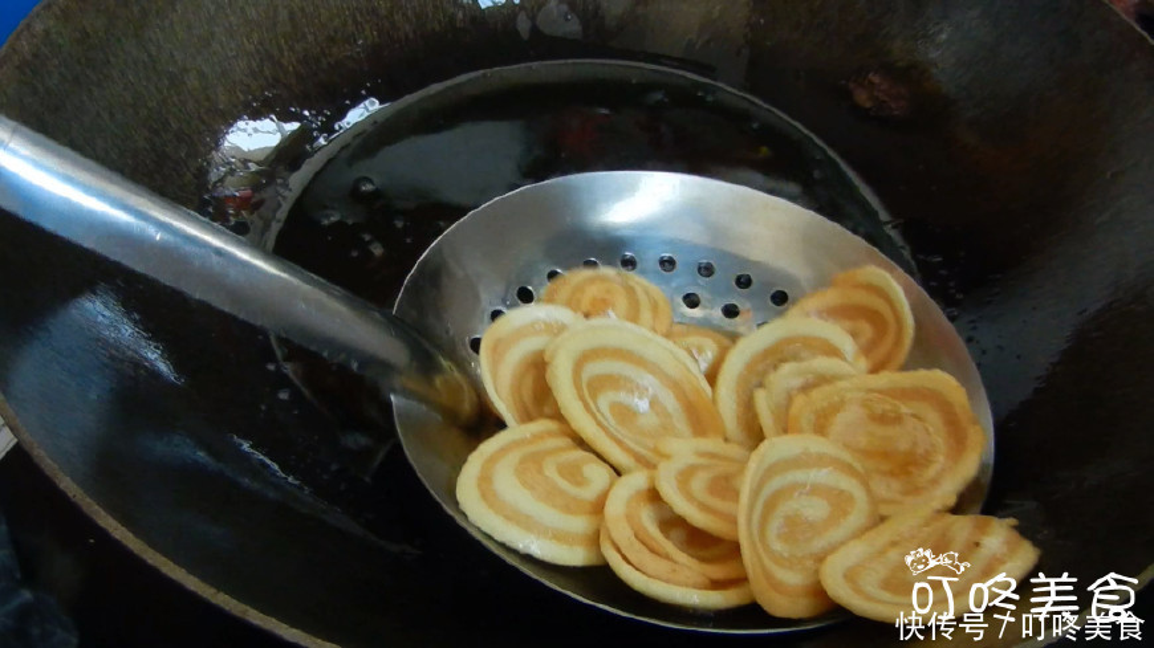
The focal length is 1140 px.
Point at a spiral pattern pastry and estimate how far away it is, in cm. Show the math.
Location: (934, 533)
Endpoints: (823, 581), (1029, 543)
Span in the image = √((1029 − 823)² + (581 − 543)²) = 209 px
Physical span ≈ 6.4 cm
Depth = focal length × physical span ÷ span in the image = 1140 × 6.4 ÷ 209 = 34.9 cm
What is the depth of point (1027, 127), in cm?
45.5
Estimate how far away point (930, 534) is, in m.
0.36
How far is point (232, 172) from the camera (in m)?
0.47
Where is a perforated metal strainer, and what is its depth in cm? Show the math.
Location: (702, 288)
Endpoints: (405, 320), (925, 293)
Span in the image = √((925 − 405)² + (320 − 293)²) = 521 px
Physical span ≈ 20.7 cm
Depth = focal length × physical span ÷ span in the image = 1140 × 20.7 ÷ 521 = 45.3 cm
